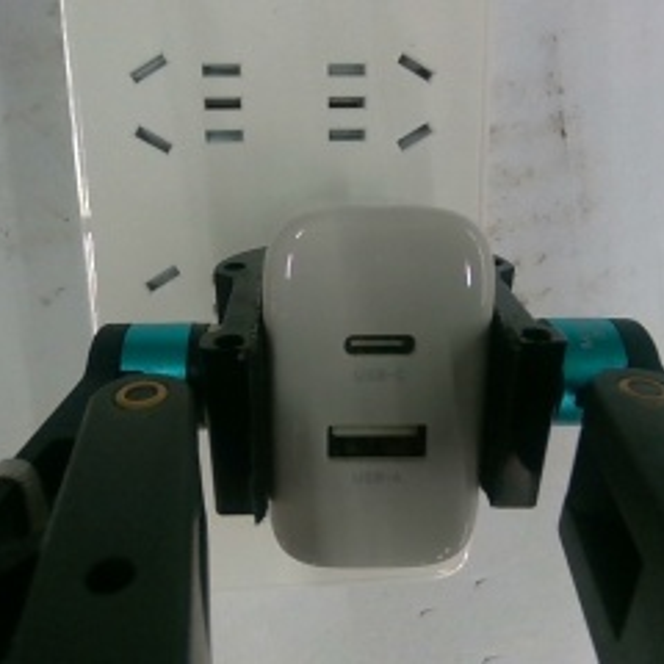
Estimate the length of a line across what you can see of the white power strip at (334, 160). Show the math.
Physical size ≈ 8.3 cm
Edge pixels: (78, 160), (480, 160)
Size in the image = 480 − 78 = 402 px
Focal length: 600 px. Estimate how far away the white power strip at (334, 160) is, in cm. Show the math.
Depth = focal length × physical size ÷ size in the image = 600 × 8.3 ÷ 402 = 12.4 cm
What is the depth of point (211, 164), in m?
0.123
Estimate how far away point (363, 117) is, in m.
0.124
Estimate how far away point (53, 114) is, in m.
0.146
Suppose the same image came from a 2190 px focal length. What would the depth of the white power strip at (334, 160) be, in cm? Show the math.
Depth = focal length × physical size ÷ size in the image = 2190 × 8.3 ÷ 402 = 45.2 cm
